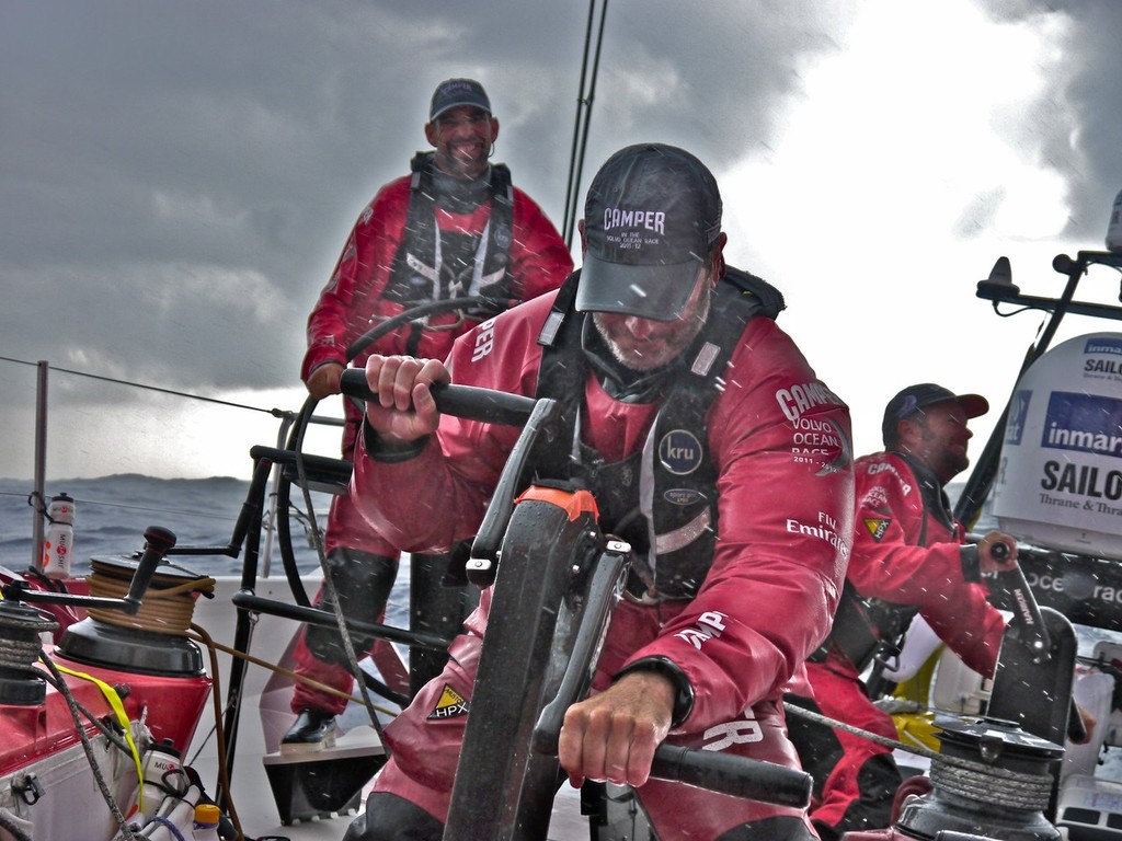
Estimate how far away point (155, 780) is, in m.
2.473
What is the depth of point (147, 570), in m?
2.383
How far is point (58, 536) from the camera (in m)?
4.152
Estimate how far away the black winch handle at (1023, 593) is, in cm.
252.9
